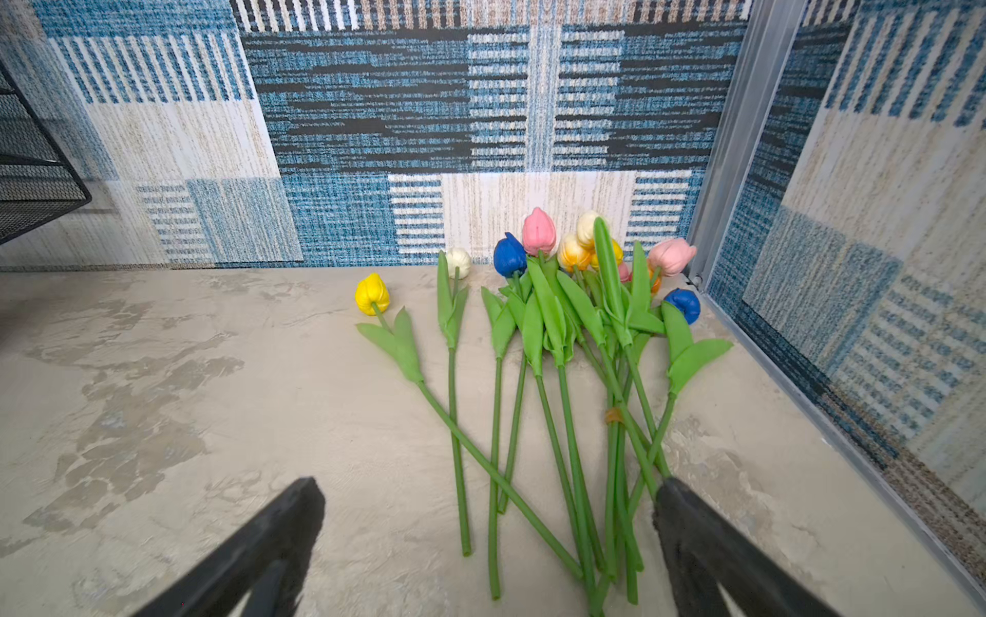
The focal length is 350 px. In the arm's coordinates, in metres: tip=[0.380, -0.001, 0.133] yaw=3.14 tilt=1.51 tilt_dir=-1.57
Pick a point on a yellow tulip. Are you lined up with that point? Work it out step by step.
Yellow tulip: pixel (371, 290)
Going straight down, the gripper lands: below the picture
Error right in the picture: about -0.119 m
Error up in the picture: about 0.266 m
Picture right, in the arm's axes = (cos(yaw), sin(yaw)) = (cos(3.14), sin(3.14)) = (-1.000, 0.002)
Picture up, in the arm's axes = (-sin(yaw), cos(yaw)) = (-0.002, -1.000)
Move = error right * picture right + error up * picture up = -0.119 * (-1.000, 0.002) + 0.266 * (-0.002, -1.000) = (0.118, -0.266) m
Goal = tip + move = (0.380, -0.001) + (0.118, -0.266) = (0.498, -0.267) m
Distance to move = sqrt(0.118^2 + (-0.266)^2) = 0.291 m
Lined up (within 0.02 m)? 0.291 >= 0.02, so no
